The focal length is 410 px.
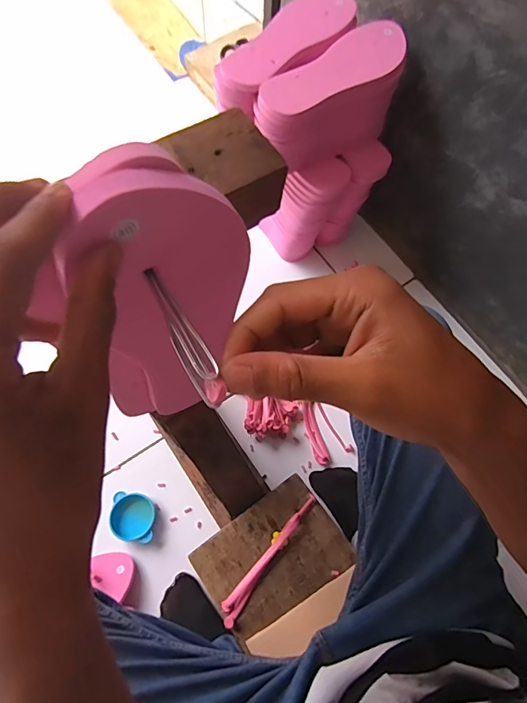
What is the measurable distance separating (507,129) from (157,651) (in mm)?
752

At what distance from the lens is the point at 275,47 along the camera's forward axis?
1.932 feet

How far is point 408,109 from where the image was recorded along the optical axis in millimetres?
688

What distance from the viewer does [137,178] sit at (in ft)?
0.511

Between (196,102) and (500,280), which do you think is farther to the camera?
(196,102)

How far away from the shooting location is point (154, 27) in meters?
1.346

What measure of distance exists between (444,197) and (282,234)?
0.977 ft

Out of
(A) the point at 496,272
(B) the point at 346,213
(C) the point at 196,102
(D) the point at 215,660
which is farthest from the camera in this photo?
(C) the point at 196,102

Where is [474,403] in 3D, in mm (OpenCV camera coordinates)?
(92, 23, 179)

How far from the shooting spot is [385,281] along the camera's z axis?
7.23 inches

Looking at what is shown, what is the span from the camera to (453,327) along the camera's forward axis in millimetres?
838

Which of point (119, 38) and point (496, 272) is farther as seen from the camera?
point (119, 38)

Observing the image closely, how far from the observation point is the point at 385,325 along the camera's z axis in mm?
176

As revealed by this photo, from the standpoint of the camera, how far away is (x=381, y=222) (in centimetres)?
86.5

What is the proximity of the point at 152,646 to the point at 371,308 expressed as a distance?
383 mm

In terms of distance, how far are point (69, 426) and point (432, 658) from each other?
38.9cm

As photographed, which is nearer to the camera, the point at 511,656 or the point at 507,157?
the point at 511,656

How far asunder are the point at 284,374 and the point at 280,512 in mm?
487

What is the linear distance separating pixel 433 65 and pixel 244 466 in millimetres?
650

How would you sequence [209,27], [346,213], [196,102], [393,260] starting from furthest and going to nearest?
[209,27], [196,102], [393,260], [346,213]

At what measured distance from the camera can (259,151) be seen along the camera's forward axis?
23.5cm

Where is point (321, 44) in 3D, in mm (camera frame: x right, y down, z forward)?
(84, -448, 599)

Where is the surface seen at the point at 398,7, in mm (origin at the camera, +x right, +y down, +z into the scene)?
(201, -513, 612)
